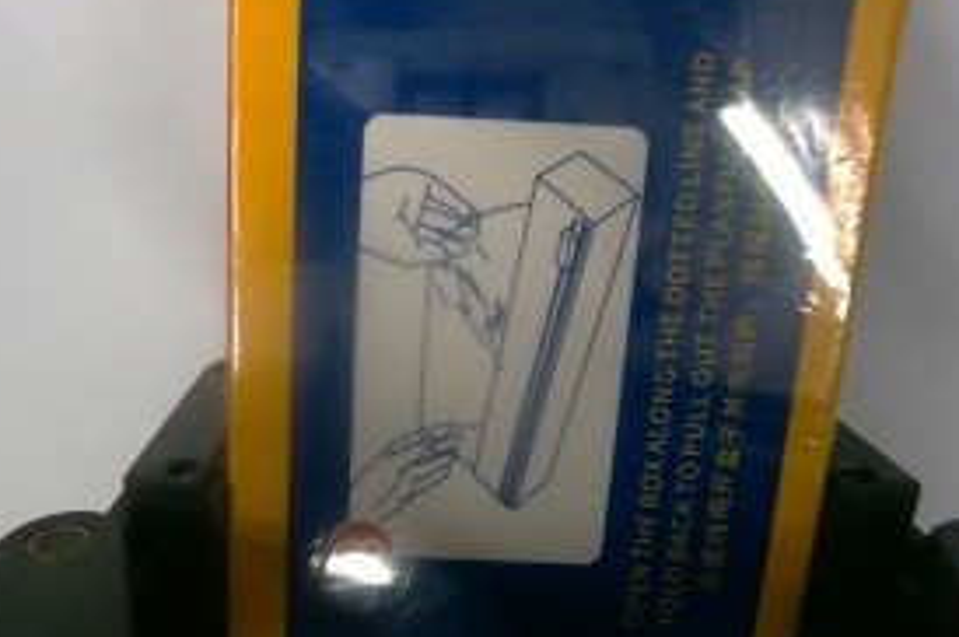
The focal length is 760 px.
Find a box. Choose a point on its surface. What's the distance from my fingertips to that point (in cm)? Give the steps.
Where the fingertips would meet: pixel (464, 414), depth ≈ 11.2 cm
Box: pixel (565, 355), depth ≈ 6.5 cm
Forward = object depth − fingertip depth = 6.5 − 11.2 = -4.7 cm
Right of the fingertips ≈ 0.5 cm
Down from the fingertips ≈ -0.8 cm
Straight-line distance = √(forward² + right² + down²) = √((-4.7)² + 0.5² + (-0.8)²) = 4.8 cm
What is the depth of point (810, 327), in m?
0.06
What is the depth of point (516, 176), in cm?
6.2
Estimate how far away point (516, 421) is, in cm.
6.7
